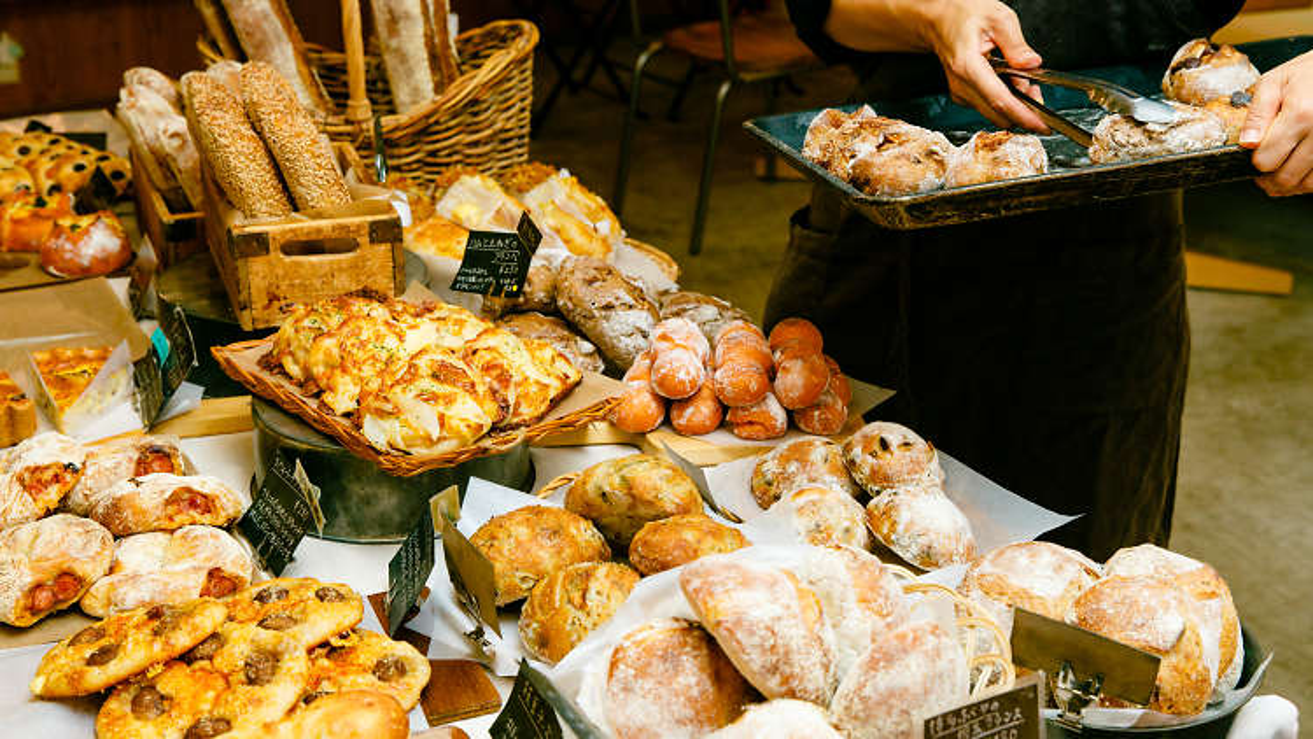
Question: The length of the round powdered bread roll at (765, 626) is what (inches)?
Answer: 5 inches

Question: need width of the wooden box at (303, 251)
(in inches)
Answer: 8 inches

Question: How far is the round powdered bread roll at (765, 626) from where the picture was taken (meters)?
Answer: 1.03 meters

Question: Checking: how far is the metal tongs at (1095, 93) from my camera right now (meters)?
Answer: 1.43 meters

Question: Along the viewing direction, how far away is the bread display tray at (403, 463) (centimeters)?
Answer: 131 centimeters

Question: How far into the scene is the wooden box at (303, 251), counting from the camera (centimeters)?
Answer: 171 centimeters

